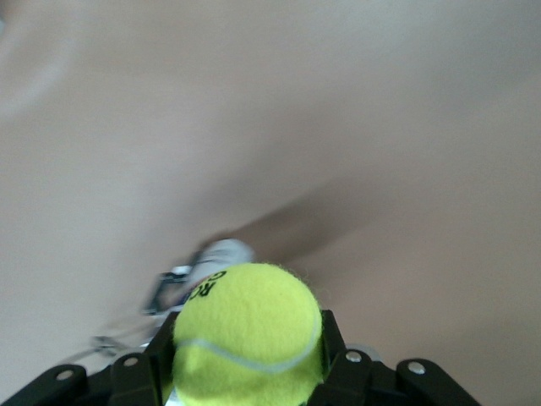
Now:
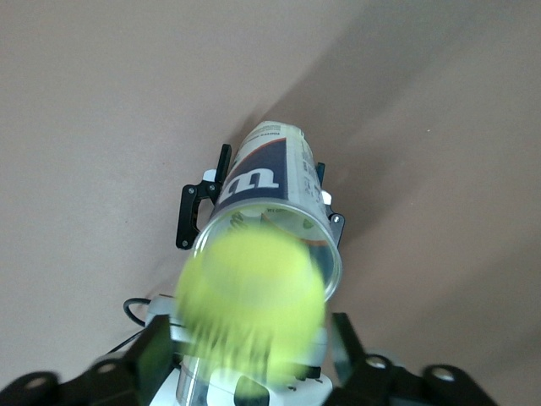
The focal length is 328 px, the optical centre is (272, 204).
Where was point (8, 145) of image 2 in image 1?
[49, 198]
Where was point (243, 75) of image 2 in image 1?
[219, 204]
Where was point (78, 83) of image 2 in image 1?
[109, 177]
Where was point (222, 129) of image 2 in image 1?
[197, 231]
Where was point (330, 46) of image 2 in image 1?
[279, 205]
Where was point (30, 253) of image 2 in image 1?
[38, 267]
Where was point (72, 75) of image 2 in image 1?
[107, 172]
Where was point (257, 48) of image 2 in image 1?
[232, 192]
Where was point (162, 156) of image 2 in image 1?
[152, 236]
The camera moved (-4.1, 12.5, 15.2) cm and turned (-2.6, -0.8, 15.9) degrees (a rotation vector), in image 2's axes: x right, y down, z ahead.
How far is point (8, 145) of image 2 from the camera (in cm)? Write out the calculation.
Match in image 1: (49, 198)
Lens distortion: small
Without the rotation = (49, 198) rotated by (2.6, 0.8, -15.9) degrees = (61, 243)
Parallax in y = 243 − 145 = 98 px
Pixels from centre = 243 − 204 = 39 px
Depth = (focal length × move down − pixels from centre × move ahead) ÷ parallax = (328 × 12.5 − 39 × 15.2) ÷ 98 = (4100 − 592.8) ÷ 98 = 3507.2 ÷ 98 = 35.8 cm
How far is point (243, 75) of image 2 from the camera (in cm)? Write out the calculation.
Match in image 1: (219, 204)
Lens distortion: small
Without the rotation = (219, 204) rotated by (2.6, 0.8, -15.9) degrees = (224, 203)
Parallax in y = 203 − 75 = 128 px
Pixels from centre = 203 − 204 = -1 px
Depth = (focal length × move down − pixels from centre × move ahead) ÷ parallax = (328 × 12.5 − (-1) × 15.2) ÷ 128 = (4100 − (-15.2)) ÷ 128 = 4115.2 ÷ 128 = 32.1 cm
